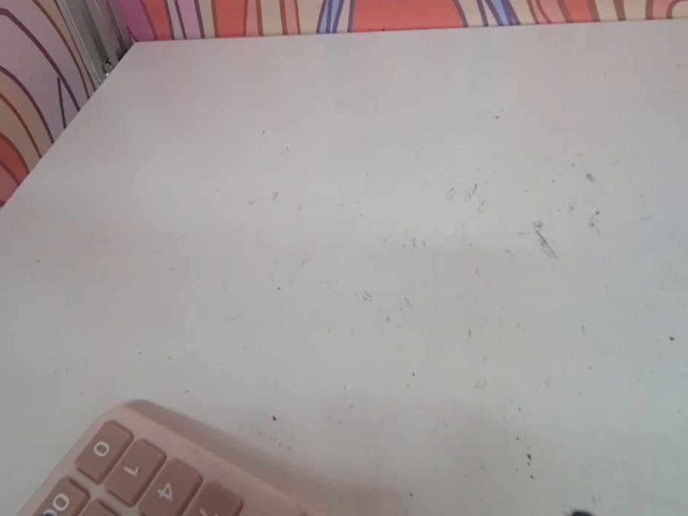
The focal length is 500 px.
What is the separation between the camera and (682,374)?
19.4 centimetres

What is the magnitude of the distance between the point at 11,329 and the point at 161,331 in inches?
3.05

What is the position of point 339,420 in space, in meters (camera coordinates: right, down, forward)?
(-0.002, 0.058, 0.190)

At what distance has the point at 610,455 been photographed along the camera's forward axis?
0.578 feet

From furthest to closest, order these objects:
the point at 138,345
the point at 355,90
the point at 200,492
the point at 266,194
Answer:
the point at 355,90, the point at 266,194, the point at 138,345, the point at 200,492

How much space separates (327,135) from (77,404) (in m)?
0.199

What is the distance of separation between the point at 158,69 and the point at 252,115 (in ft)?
0.373

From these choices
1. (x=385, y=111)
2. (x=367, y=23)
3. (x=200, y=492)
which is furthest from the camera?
(x=367, y=23)

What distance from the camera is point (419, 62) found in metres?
0.360

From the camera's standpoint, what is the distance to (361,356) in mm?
207

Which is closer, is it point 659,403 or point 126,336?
point 659,403

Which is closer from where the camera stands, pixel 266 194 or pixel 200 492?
pixel 200 492

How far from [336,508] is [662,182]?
219mm

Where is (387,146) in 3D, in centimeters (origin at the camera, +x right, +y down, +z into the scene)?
(2.5, -6.2, 30.0)

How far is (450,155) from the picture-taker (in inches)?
11.42

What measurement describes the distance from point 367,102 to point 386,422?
211mm

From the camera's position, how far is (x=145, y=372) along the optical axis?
0.684 feet

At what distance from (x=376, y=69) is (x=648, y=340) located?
0.240m

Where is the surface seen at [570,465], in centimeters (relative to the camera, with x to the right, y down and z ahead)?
(7.6, 6.6, 17.5)

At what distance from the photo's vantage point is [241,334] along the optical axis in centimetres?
21.9

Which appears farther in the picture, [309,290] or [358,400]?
[309,290]

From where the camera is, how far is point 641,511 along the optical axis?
16.4 centimetres

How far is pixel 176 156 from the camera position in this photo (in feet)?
1.021
